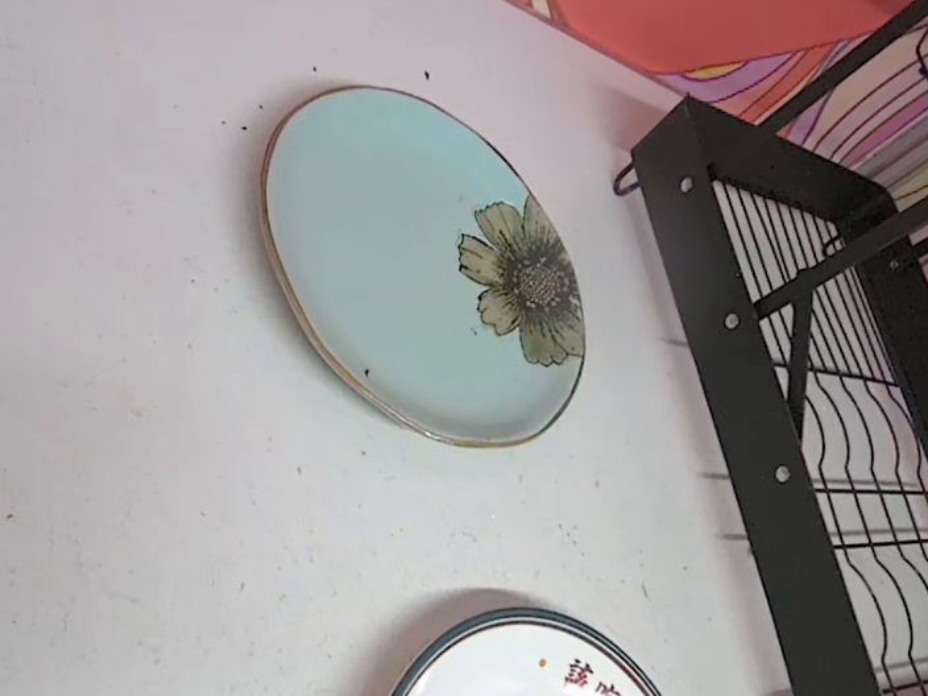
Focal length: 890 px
Operator: Pick the farther one: the pale green flower plate @ (414, 244) or the black dish rack @ (915, 612).
Robot: the black dish rack
Operator: Planning a pinch grasp on the pale green flower plate @ (414, 244): how wide is it? In centimetres, please.
Robot: 19.7 cm
